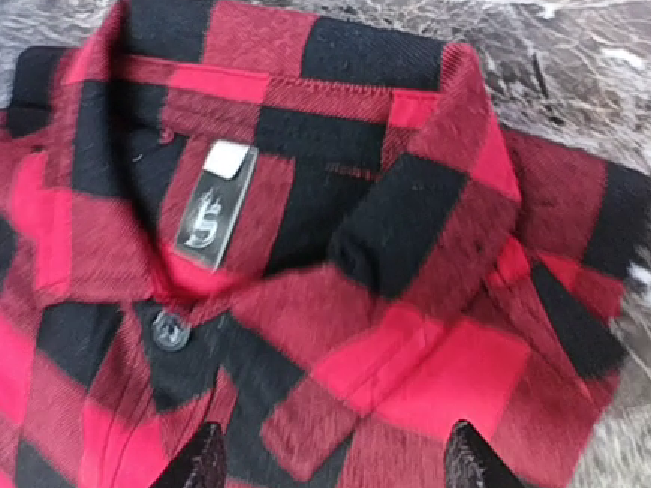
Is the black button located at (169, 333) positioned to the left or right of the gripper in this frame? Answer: Left.
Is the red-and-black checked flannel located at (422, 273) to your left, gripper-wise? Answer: No.
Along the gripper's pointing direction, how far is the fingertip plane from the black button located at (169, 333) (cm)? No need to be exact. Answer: 5 cm.
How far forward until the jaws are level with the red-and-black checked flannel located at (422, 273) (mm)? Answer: 48 mm.
